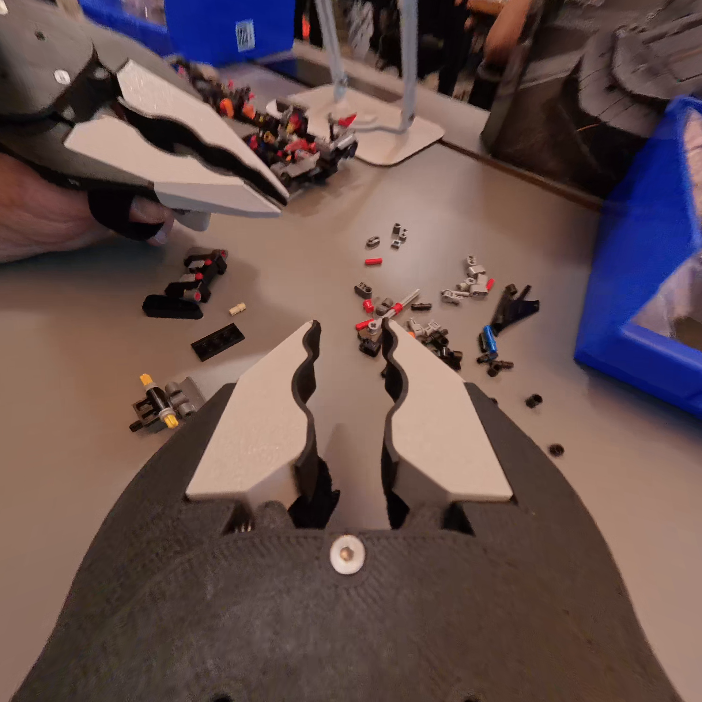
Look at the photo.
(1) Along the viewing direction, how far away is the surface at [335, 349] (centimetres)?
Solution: Depth: 21.4 cm.
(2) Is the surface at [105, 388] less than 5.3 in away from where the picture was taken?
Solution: No.
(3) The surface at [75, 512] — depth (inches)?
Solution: It's about 5.8 in away.
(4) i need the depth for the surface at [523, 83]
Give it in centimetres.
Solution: I'd estimate 34.0 cm.
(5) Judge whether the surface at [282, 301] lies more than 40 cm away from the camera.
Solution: No.
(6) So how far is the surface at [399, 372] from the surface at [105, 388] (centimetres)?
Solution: ~18.9 cm
